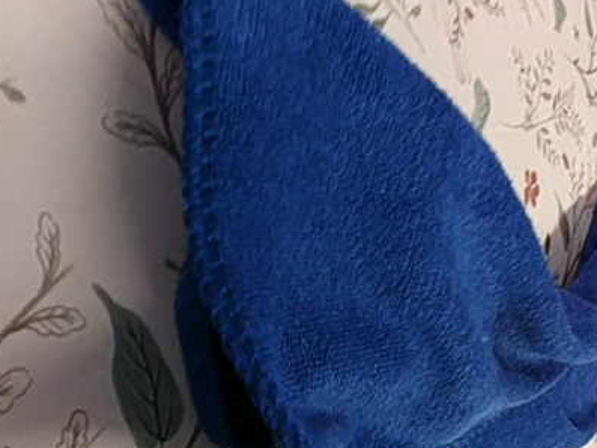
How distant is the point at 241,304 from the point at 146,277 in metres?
0.020

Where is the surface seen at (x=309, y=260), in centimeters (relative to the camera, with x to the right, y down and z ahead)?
(0.2, 0.7, 9.9)

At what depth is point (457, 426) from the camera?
4.75 inches

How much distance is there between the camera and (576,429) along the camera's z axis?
0.687 feet

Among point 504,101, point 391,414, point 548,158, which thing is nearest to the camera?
point 391,414

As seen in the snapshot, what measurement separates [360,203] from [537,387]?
0.310 ft

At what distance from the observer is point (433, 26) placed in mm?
161

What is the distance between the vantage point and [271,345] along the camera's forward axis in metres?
0.092

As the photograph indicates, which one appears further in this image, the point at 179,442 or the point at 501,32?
the point at 501,32

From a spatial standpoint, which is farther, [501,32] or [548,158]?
[548,158]

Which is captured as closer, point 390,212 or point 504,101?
point 390,212

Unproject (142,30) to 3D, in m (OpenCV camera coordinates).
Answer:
(-0.031, -0.039, 0.096)

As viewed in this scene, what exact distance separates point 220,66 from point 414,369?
2.96 inches

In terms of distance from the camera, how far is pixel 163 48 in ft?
0.325

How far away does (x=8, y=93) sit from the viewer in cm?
7.9

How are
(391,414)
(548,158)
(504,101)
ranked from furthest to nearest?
(548,158)
(504,101)
(391,414)

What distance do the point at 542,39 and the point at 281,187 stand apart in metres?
0.196

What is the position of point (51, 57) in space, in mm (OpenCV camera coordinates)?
(-45, -31, 84)

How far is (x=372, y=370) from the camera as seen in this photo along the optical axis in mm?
103

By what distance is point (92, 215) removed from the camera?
89 millimetres

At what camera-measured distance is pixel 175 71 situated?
3.96 inches

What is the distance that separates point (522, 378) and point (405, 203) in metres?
0.075

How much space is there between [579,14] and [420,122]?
0.814ft
